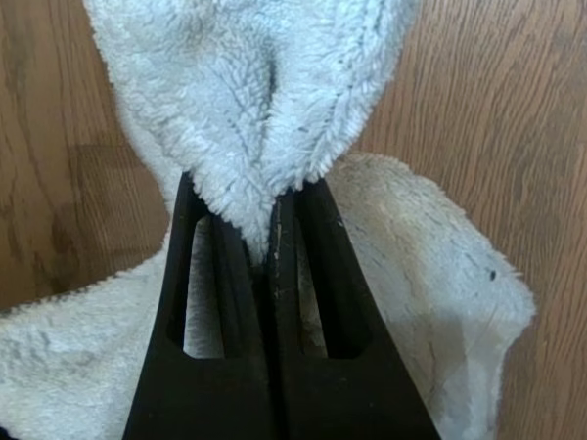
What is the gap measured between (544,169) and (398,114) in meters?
0.124

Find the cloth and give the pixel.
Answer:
(254,7)

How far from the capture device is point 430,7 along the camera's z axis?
0.449 metres

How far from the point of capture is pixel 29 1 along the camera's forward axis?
419mm

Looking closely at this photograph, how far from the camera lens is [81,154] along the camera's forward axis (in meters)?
0.470

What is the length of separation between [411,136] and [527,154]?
0.090m

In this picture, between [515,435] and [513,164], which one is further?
[515,435]

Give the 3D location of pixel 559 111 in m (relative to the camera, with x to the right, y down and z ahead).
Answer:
(0.192, -0.080, 0.494)

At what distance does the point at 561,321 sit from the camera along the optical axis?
0.586m

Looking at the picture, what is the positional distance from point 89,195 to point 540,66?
0.348 m

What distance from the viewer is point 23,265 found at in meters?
0.502

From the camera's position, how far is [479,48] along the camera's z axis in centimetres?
46.6

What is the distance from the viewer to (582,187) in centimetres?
52.7

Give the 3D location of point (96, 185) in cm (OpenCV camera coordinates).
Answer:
(-15.7, -2.6, 48.2)

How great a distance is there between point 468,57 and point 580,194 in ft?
0.494

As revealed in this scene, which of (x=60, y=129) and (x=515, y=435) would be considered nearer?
(x=60, y=129)

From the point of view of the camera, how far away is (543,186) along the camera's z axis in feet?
1.713
